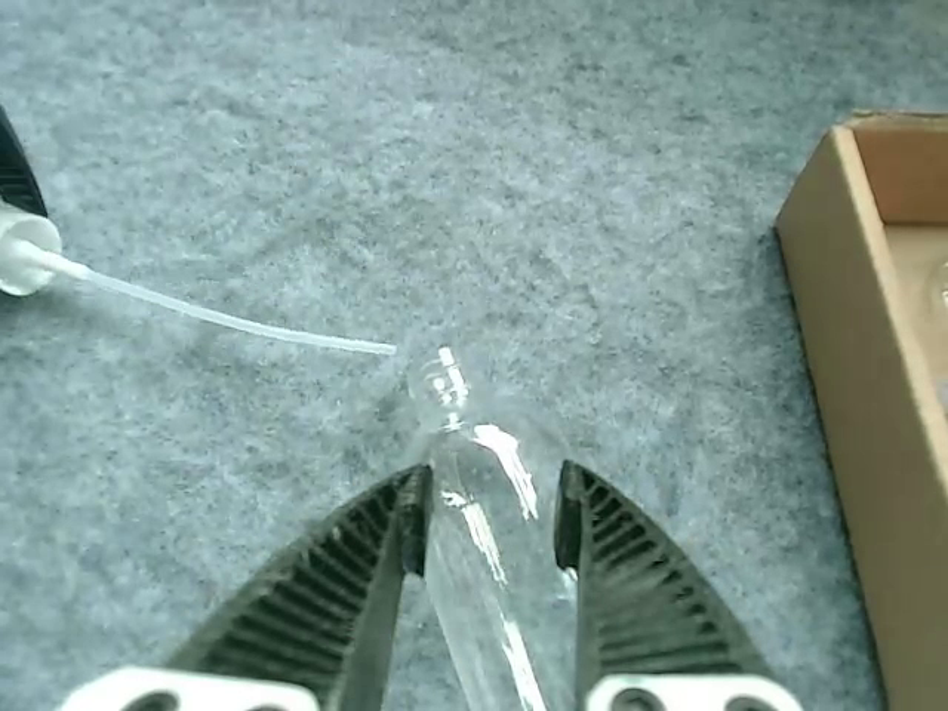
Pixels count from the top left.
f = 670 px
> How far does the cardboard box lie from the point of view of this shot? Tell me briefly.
Along the camera's viewing axis, the cardboard box is 6.4 inches out.
